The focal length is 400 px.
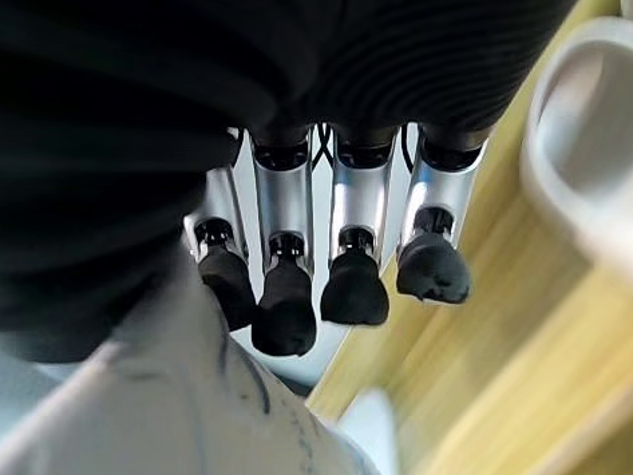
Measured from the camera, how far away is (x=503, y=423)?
0.817 feet

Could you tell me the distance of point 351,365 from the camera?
1.561ft

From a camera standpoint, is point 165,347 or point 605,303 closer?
point 165,347

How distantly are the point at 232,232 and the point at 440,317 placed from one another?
305 millimetres

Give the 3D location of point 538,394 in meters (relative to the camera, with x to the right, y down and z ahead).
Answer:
(0.133, 0.093, 0.230)

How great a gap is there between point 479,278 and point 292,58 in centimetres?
32.4

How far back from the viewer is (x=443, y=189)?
11.6 cm

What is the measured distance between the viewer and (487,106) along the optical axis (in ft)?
0.236

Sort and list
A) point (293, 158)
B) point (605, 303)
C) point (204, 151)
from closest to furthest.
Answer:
point (204, 151) → point (293, 158) → point (605, 303)

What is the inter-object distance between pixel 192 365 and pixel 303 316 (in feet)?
0.141

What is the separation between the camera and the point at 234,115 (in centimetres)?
5.6

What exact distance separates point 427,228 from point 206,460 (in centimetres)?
8.9

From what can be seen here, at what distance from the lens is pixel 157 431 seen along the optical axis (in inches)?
2.38

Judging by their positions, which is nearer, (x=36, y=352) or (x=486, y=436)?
(x=36, y=352)

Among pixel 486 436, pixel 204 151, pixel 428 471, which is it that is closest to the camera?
pixel 204 151

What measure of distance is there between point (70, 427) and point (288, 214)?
0.084m

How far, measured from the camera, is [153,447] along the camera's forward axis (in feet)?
0.196

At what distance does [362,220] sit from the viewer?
5.11 inches

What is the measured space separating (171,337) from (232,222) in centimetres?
6.3

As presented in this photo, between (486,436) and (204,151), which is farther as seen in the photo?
(486,436)

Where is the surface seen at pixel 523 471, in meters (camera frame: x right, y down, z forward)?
(0.122, 0.138, 0.222)

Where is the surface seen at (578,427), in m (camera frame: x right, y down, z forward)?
(0.136, 0.099, 0.197)

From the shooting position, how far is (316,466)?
108mm
